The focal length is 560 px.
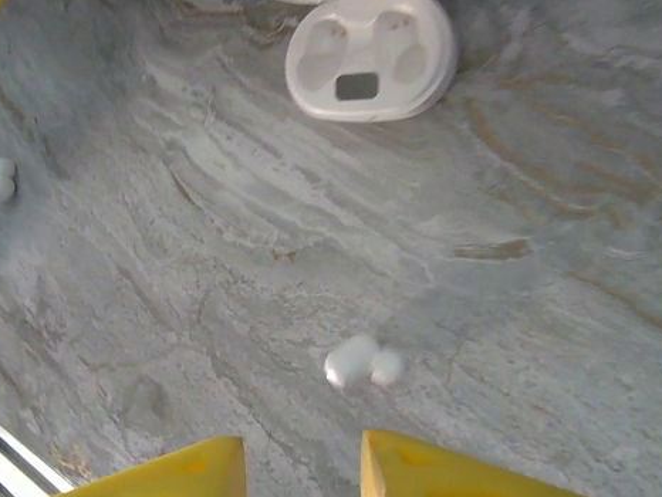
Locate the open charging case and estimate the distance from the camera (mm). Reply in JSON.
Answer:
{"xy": [370, 50], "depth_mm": 180}

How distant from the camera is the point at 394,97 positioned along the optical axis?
177 millimetres

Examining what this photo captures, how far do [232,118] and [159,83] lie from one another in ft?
0.155

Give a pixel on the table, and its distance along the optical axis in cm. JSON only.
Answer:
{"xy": [580, 334], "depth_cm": 17.1}

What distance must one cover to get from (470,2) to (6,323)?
1.013ft

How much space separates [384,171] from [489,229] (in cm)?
4.2

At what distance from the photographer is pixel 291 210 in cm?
22.0

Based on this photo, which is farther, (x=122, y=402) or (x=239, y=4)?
(x=122, y=402)

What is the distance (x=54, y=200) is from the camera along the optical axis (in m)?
0.295

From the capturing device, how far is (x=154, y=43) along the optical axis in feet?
0.826

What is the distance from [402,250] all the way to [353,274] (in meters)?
0.022

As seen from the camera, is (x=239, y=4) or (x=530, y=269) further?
(x=239, y=4)

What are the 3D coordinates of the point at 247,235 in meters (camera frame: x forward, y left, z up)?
(0.231, 0.035, 0.006)

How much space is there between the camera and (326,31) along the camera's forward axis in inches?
7.40

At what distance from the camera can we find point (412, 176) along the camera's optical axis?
19.5 cm

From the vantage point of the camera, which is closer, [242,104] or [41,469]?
[242,104]

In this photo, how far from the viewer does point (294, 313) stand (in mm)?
221

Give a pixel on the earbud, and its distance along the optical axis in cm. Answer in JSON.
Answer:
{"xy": [360, 364], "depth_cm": 20.8}

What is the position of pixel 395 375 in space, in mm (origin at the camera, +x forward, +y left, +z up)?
(202, -23, -46)

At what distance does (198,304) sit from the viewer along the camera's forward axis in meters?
0.247
